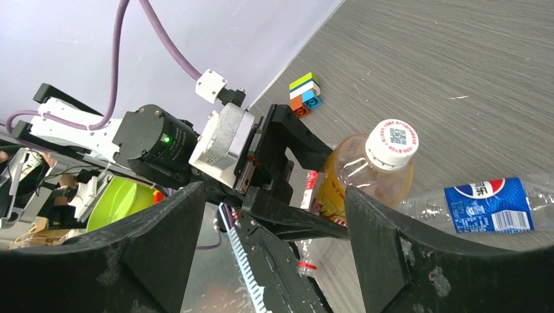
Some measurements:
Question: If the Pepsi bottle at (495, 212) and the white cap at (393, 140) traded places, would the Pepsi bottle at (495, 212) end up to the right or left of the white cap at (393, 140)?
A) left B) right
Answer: A

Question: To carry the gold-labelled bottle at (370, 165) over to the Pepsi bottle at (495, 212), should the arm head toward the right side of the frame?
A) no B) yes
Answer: B

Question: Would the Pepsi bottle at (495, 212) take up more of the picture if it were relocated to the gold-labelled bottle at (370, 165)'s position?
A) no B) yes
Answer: B

